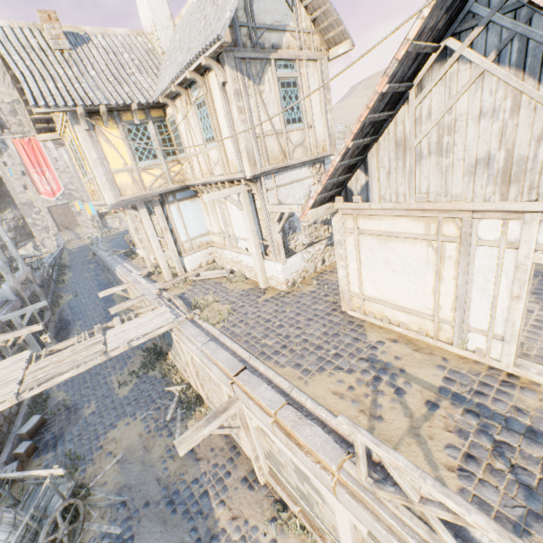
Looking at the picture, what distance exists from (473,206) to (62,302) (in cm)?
2433

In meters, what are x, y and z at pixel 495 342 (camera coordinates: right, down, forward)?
(4.12, 1.30, 4.98)

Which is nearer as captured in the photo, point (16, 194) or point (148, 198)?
point (148, 198)

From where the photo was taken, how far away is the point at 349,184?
588cm

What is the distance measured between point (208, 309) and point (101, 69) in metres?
9.18

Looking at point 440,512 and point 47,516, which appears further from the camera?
point 47,516

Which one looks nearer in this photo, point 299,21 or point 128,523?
point 128,523

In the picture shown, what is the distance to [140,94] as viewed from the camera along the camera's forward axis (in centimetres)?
954

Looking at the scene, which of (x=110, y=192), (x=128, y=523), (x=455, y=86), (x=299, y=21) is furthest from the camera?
(x=110, y=192)

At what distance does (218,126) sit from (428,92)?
18.9 feet

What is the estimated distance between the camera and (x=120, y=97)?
909cm

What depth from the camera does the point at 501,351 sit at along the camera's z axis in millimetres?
4977

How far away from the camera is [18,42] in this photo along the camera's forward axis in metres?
8.65

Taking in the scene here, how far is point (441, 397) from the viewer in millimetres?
4781

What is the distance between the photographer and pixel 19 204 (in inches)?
1561

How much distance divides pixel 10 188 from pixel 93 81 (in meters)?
43.6

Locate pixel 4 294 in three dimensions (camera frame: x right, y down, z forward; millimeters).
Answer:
(-14650, 1281, 14906)

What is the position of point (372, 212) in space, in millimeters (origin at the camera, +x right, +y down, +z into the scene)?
(2148, -1260, 5801)

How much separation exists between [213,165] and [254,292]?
182 inches

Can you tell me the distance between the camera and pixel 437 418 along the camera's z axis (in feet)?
14.6

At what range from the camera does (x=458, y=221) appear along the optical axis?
4.66 metres

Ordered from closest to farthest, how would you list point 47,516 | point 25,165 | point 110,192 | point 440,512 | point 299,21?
point 440,512, point 47,516, point 299,21, point 110,192, point 25,165

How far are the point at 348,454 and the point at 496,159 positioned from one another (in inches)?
190
